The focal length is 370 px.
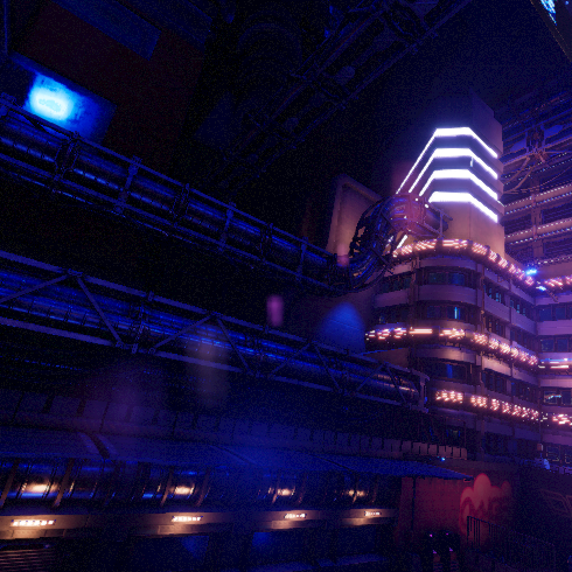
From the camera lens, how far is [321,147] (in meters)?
65.6

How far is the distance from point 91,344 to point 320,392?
35.0ft

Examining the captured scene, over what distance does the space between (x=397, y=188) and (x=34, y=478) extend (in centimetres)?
3700

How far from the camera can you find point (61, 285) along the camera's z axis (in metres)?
13.9

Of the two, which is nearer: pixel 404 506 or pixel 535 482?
pixel 404 506

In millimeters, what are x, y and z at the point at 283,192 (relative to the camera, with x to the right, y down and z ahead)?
(-218, -15036, 59350)

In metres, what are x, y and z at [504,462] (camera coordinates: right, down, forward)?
(16.85, 13.51, 27.64)

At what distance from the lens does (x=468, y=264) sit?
29963 mm

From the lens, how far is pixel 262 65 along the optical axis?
36.9 m

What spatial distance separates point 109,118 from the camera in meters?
27.9

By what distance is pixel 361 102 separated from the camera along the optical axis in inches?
2438

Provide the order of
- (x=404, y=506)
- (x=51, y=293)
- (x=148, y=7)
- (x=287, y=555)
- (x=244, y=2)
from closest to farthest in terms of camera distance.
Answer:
1. (x=51, y=293)
2. (x=287, y=555)
3. (x=404, y=506)
4. (x=148, y=7)
5. (x=244, y=2)

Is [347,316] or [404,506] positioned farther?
[347,316]

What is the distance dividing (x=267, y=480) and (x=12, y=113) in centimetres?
2671

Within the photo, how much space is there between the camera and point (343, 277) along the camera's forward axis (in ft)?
81.1

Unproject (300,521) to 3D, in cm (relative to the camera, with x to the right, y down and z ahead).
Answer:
(76, 1094, 1764)

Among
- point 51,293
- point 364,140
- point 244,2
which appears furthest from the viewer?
point 364,140

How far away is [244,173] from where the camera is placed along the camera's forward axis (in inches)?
1169

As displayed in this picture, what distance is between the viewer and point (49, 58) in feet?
86.1

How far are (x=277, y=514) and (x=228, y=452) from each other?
5.82 metres

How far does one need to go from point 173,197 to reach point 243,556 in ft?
54.6

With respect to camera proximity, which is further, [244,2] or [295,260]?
[244,2]

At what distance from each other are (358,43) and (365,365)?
56.6 ft
